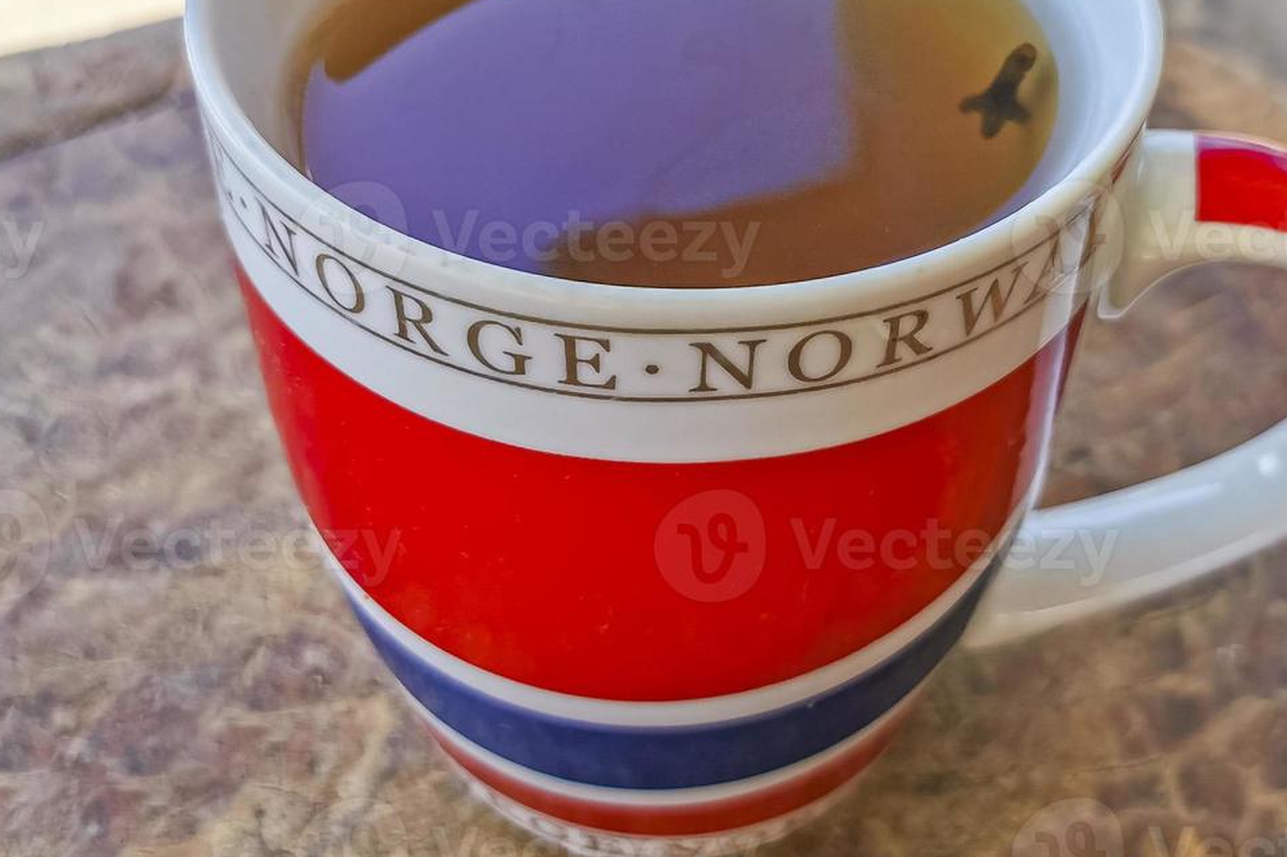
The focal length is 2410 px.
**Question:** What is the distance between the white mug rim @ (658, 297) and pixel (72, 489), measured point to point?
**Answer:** 13.0cm

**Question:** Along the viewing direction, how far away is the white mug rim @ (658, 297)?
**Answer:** 20.2cm

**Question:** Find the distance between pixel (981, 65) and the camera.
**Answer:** 26.8cm

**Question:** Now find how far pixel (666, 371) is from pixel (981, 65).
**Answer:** 7.6cm

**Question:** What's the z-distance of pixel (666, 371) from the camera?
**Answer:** 20.7cm

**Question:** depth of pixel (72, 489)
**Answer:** 30.1cm

